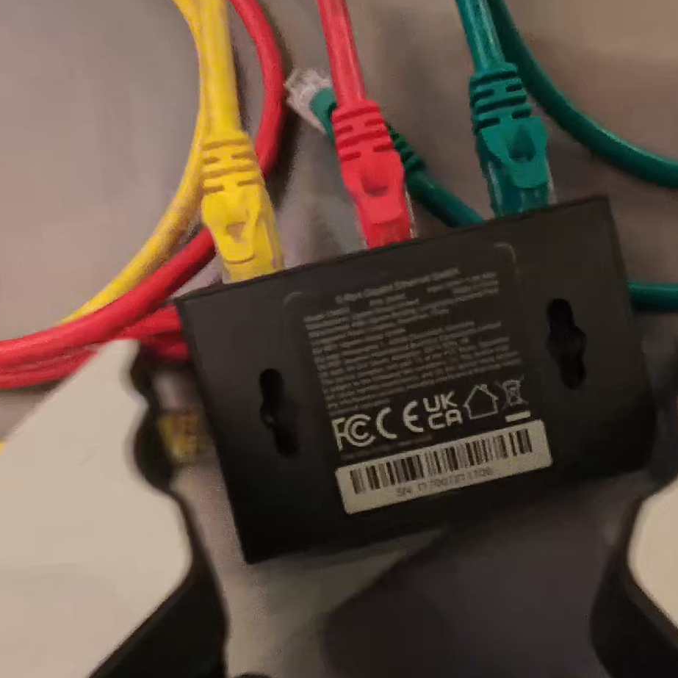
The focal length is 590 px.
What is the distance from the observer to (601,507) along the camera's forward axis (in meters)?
0.125

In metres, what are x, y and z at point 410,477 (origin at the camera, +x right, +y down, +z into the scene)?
(0.014, 0.027, 0.109)

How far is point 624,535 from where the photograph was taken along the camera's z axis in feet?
0.230

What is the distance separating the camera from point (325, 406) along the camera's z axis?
0.112 m

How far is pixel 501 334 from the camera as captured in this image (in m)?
0.108

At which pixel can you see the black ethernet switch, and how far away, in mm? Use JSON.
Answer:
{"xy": [416, 393], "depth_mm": 110}

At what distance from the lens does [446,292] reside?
10.9 cm

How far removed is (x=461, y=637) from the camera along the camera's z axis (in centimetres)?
12.6

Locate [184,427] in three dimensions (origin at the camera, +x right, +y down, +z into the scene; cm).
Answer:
(-3.5, 2.2, 14.4)

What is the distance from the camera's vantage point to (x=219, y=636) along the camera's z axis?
0.244 ft

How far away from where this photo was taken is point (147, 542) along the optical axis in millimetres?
77
